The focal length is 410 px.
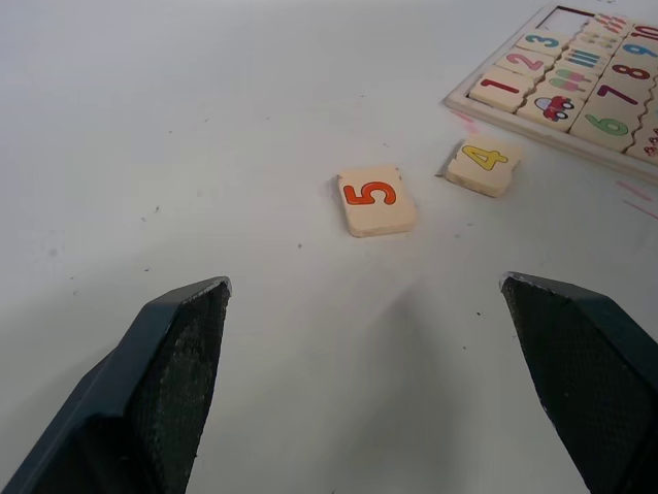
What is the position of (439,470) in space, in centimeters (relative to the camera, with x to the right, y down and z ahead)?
(2.9, 5.8, 10.5)

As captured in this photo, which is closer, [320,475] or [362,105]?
[320,475]

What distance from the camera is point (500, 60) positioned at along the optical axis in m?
0.250

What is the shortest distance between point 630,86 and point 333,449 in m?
0.263

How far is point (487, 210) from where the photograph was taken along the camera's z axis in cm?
17.2

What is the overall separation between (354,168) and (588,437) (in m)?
0.139

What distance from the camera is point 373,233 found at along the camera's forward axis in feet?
0.522

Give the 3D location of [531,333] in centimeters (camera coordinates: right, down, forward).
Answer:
(4.5, 1.9, 8.9)

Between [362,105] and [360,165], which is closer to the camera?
[360,165]

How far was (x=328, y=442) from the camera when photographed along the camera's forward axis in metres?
0.108

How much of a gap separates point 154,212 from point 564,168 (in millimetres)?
186

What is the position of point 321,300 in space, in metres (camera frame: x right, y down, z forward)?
(-0.003, 0.018, 0.139)

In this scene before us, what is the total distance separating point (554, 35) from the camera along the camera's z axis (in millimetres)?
277

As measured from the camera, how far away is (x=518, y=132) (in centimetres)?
20.8

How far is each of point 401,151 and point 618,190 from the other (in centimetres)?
10.0

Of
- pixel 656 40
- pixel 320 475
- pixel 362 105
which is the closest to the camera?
pixel 320 475

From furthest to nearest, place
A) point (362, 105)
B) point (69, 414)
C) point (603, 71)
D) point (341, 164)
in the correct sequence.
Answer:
point (603, 71) → point (362, 105) → point (341, 164) → point (69, 414)

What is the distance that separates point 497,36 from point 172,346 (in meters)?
0.313

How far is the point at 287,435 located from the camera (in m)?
0.108

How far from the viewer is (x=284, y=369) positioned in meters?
0.121

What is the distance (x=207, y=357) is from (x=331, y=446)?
46 millimetres

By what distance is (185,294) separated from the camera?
0.270 feet
